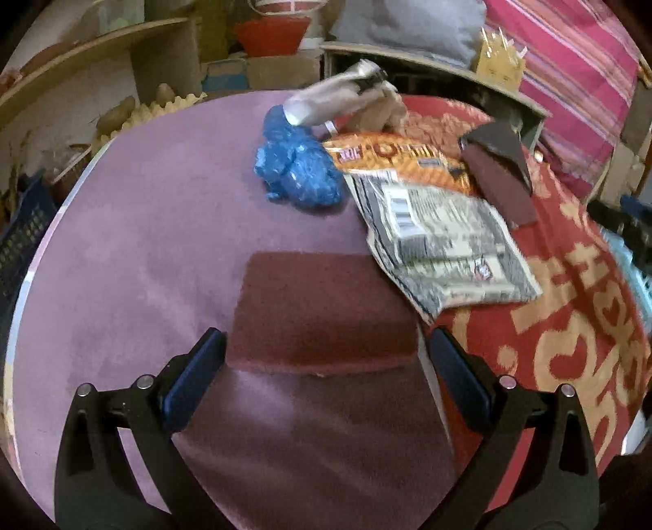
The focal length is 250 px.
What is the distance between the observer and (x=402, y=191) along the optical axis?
0.150m

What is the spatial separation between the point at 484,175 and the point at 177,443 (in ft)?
0.906

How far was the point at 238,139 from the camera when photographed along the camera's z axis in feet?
0.763

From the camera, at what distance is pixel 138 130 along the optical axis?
0.274 meters

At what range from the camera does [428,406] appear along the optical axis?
0.095m

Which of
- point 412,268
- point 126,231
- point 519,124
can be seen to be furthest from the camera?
point 519,124

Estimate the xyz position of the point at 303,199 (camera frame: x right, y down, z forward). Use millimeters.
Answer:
(-14, -38, 155)

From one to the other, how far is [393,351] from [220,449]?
0.090m

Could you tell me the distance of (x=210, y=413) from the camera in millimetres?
90

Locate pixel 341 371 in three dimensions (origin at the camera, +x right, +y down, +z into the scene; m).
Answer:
(0.006, 0.046, 0.097)

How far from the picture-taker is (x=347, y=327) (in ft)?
0.345

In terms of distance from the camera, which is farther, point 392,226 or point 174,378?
point 392,226

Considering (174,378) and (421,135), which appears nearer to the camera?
(174,378)

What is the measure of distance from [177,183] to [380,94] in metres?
0.186

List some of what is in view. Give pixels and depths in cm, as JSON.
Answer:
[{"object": "orange snack wrapper", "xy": [404, 163], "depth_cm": 17.0}, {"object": "crumpled blue plastic bag", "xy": [298, 171], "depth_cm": 14.7}, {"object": "maroon sheet", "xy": [326, 310], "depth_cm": 11.0}, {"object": "purple tabletop", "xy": [143, 265], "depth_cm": 13.7}, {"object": "grey printed wrapper", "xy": [444, 245], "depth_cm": 13.1}]

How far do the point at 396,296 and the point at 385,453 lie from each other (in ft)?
0.244

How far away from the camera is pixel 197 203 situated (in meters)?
0.172

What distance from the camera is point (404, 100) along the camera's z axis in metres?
0.332
